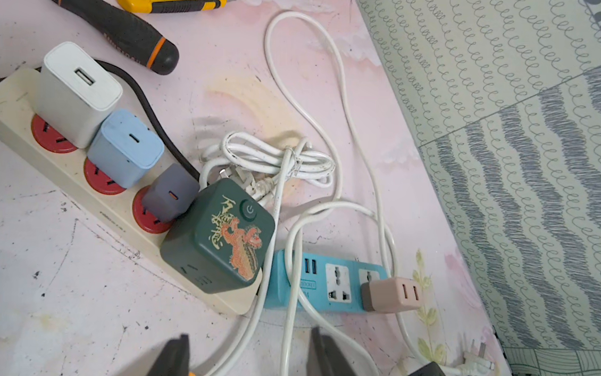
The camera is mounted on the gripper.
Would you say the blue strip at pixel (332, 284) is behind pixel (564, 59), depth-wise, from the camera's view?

No

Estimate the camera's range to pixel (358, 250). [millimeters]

About 472 mm.

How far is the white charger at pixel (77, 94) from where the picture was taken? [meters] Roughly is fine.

Close to 0.20 m.

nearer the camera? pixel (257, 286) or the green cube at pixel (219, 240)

The green cube at pixel (219, 240) is closest.

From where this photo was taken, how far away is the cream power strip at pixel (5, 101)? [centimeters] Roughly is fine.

Estimated at 22 cm.

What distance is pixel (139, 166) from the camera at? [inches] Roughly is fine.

Its depth is about 9 in.

